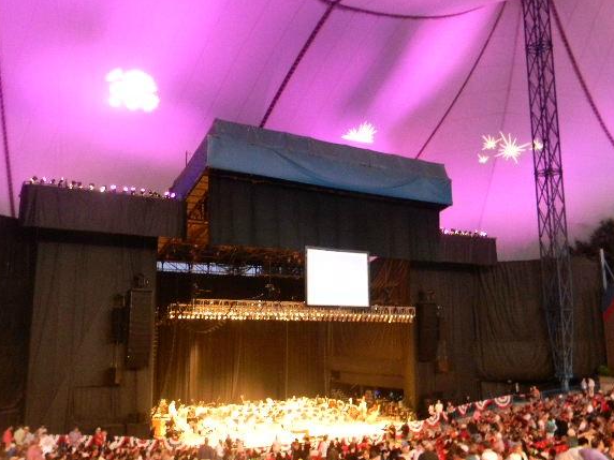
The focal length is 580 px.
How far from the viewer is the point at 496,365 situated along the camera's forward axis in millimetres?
20428

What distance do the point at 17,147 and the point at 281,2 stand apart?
25.3ft

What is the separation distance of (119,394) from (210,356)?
7.00m

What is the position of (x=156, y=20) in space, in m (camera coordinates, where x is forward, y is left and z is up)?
(14.12, 3.65, 5.07)

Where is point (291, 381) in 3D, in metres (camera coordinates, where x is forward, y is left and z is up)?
(22.31, 0.60, -5.80)

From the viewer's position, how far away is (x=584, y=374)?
66.5ft

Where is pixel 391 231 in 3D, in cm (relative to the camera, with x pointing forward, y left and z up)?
(1743, -251, -3)

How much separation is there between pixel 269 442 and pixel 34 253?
296 inches

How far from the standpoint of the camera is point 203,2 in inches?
554

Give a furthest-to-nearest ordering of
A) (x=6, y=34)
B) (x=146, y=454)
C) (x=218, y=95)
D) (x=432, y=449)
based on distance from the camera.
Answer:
(x=218, y=95) > (x=6, y=34) > (x=146, y=454) > (x=432, y=449)

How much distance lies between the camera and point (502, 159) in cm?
2143

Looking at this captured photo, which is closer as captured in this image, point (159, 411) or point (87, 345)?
point (87, 345)

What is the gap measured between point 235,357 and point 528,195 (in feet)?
41.1

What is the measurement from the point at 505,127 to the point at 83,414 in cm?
1658

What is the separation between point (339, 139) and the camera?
19.1 metres

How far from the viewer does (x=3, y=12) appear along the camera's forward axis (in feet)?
42.0

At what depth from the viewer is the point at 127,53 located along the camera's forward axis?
14582mm

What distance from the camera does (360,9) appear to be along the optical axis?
50.8ft

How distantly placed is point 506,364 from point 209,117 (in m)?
13.0

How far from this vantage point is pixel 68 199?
13.7 m

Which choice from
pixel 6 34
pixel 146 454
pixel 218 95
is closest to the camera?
pixel 146 454

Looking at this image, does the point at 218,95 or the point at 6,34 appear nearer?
the point at 6,34

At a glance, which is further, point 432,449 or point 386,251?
point 386,251
